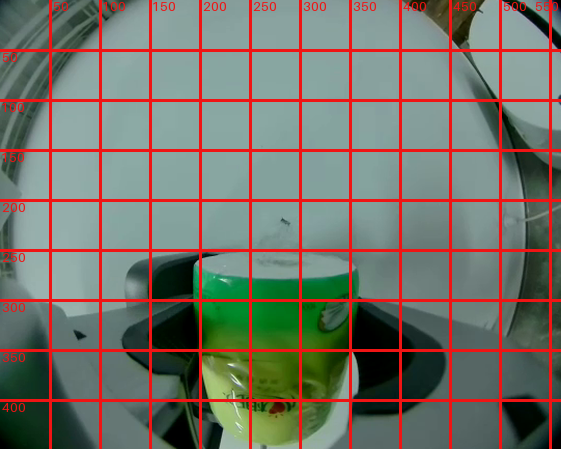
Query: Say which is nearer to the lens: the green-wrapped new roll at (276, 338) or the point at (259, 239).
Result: the green-wrapped new roll at (276, 338)
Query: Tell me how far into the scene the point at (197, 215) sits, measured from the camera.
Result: about 16.2 centimetres
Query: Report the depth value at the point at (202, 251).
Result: about 16.0 centimetres
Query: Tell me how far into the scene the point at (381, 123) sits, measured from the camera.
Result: about 16.8 centimetres
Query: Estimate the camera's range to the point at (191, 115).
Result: about 16.1 centimetres
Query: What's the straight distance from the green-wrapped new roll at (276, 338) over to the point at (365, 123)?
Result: about 23.7 centimetres
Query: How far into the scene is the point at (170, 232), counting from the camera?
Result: about 16.1 centimetres
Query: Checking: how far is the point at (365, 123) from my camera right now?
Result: about 16.7 centimetres
